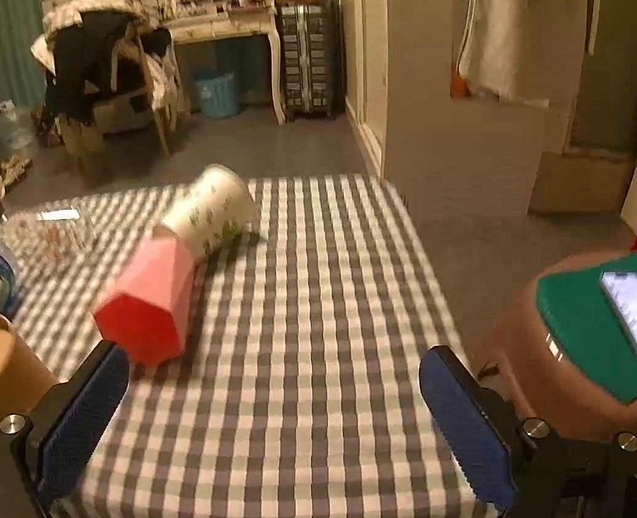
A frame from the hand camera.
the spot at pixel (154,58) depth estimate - 156 centimeters
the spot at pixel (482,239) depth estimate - 125 centimeters
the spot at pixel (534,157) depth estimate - 118 centimeters
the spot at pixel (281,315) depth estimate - 30 centimeters
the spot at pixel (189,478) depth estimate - 19 centimeters
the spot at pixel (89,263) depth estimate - 35 centimeters
